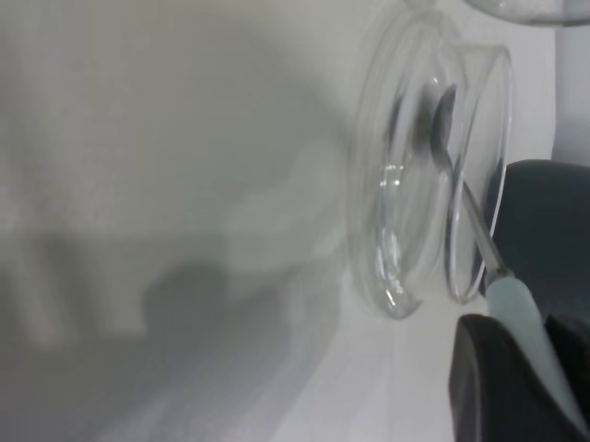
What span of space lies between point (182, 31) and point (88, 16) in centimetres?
1.7

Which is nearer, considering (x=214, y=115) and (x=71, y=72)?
(x=71, y=72)

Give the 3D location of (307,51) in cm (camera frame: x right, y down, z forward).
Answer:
(0.1, -3.7, 11.8)

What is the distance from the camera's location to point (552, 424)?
0.277 ft

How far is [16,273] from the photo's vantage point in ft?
0.220

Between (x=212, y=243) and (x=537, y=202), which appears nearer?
(x=212, y=243)

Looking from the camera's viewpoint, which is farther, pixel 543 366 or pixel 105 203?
pixel 543 366

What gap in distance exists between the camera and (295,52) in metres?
0.114

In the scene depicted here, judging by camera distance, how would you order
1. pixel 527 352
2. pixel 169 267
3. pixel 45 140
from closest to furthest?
pixel 45 140
pixel 169 267
pixel 527 352

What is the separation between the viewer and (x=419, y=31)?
16.5 centimetres

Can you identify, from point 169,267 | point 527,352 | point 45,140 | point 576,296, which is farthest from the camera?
point 576,296

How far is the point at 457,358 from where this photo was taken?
0.125 metres

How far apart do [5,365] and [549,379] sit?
0.100 meters

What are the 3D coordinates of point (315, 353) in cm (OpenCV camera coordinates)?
(0.4, 3.2, 14.5)

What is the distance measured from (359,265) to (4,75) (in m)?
0.108

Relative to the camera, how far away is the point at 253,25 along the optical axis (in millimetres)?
98

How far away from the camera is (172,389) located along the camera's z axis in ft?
0.327

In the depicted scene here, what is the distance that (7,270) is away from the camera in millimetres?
66

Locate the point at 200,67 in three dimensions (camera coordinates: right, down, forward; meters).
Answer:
(-0.016, -0.025, 0.088)

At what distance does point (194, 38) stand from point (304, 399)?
3.79 inches

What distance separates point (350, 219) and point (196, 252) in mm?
60

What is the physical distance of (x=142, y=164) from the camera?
0.264ft
